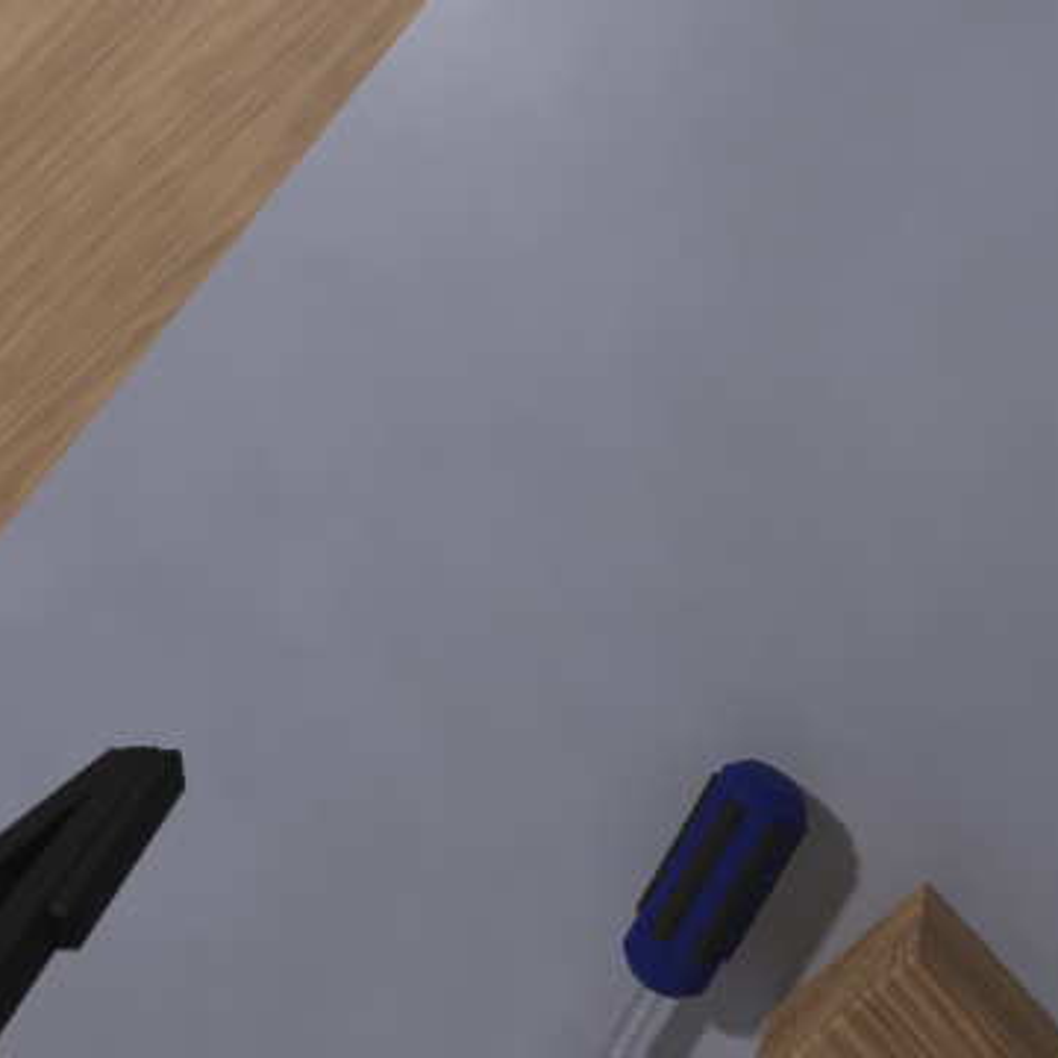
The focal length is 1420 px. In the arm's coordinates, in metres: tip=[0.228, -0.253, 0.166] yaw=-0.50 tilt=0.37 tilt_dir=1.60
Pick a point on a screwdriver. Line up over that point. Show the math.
Screwdriver: pixel (709, 889)
Spot straight below the gripper: (836, 621)
Gap right in the image ~ -0.020 m
Gap up in the image ~ -0.045 m
Image right, in the arm's axes = (cos(yaw), sin(yaw)) = (cos(-0.50), sin(-0.50)) = (0.878, -0.479)
Image up, in the arm's axes = (-sin(yaw), cos(yaw)) = (0.479, 0.878)
Move = gap right * image right + gap up * image up = -0.020 * (0.878, -0.479) + (-0.045) * (0.479, 0.878) = (-0.039, -0.030) m
New position = tip + move = (0.228, -0.253) + (-0.039, -0.030) = (0.189, -0.283) m
Length of the move = sqrt((-0.039)**2 + (-0.030)**2) = 0.049 m
Lined up to begin with (within 0.02 m)? 0.049 >= 0.02, so no
